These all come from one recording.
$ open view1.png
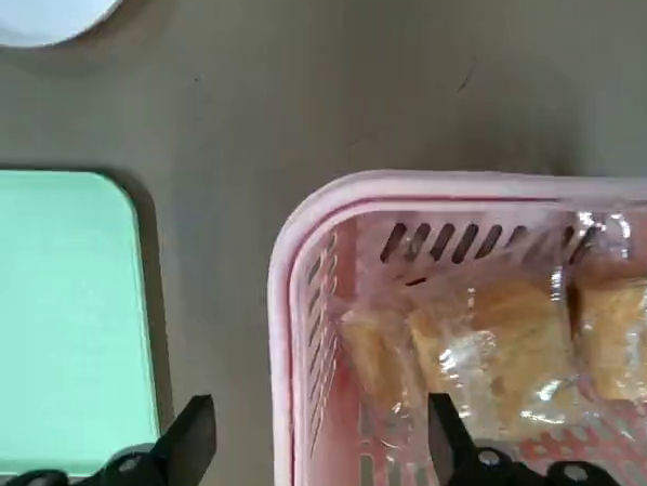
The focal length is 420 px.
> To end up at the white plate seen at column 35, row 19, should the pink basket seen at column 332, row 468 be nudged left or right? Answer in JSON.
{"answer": "left"}
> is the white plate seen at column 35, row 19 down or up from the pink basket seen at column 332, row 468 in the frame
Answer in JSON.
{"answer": "up"}
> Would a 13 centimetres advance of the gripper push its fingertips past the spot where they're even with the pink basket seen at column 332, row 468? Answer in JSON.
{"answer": true}
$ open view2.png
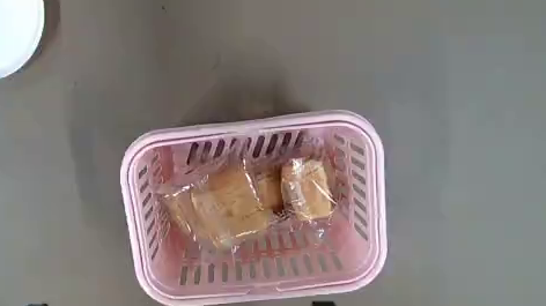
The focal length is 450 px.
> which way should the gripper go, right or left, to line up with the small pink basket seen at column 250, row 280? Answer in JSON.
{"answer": "right"}
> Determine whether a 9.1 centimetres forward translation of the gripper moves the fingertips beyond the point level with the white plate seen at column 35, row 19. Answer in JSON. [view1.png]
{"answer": false}
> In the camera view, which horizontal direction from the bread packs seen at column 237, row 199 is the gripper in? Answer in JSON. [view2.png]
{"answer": "left"}
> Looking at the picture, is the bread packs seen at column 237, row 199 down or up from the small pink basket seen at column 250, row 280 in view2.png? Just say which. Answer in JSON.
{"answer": "up"}
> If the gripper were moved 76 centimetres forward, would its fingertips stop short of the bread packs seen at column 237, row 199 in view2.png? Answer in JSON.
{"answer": false}
